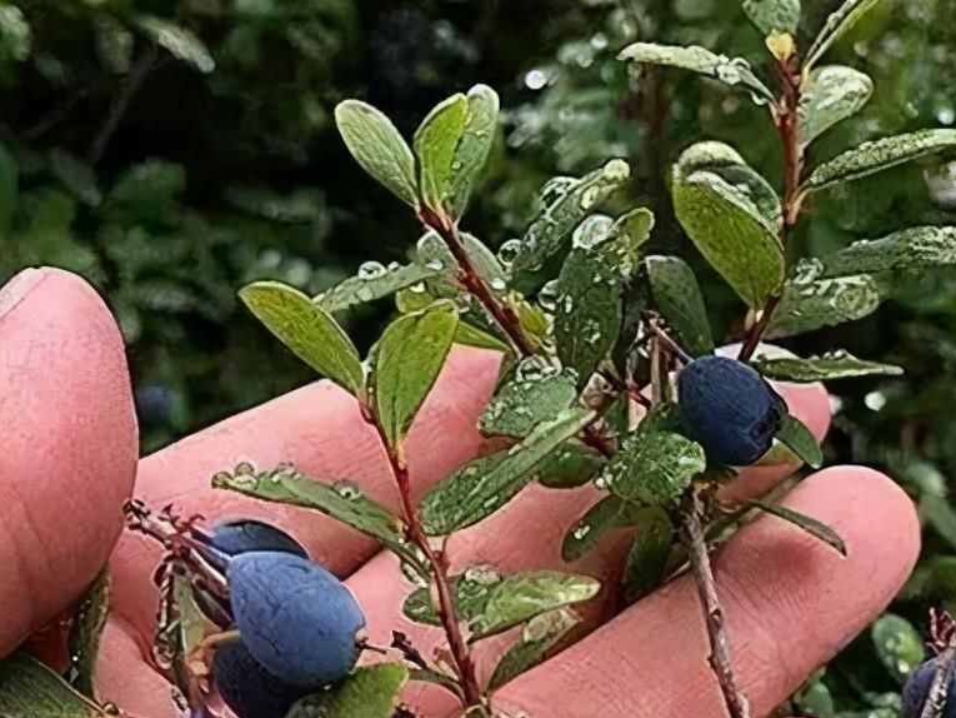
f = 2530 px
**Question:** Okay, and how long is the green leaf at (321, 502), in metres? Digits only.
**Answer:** 0.02

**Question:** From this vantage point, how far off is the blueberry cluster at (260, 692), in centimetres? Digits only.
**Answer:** 21

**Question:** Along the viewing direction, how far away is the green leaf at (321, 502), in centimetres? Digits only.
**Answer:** 22

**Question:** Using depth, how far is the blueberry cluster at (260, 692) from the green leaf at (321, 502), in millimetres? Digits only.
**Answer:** 17

